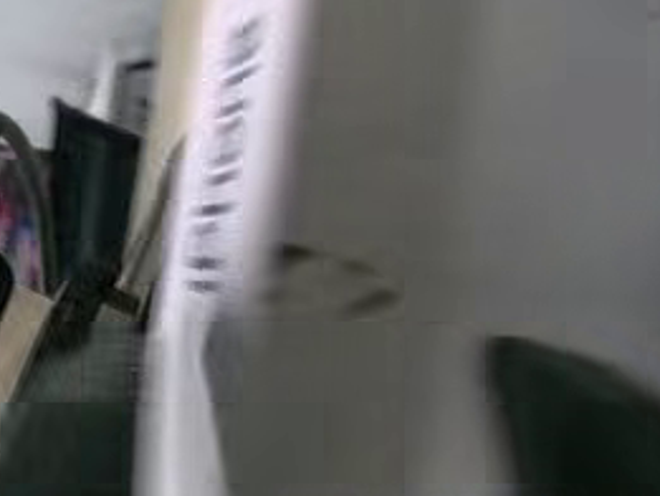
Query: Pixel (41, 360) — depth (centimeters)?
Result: Around 21.8 centimeters
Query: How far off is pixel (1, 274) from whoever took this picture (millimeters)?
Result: Around 210 millimeters
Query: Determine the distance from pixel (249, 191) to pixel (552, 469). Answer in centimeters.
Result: Around 3.8 centimeters
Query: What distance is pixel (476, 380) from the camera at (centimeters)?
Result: Around 10.7 centimeters
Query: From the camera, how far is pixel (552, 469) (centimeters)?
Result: Around 8.5 centimeters
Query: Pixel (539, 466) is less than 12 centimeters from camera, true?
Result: Yes
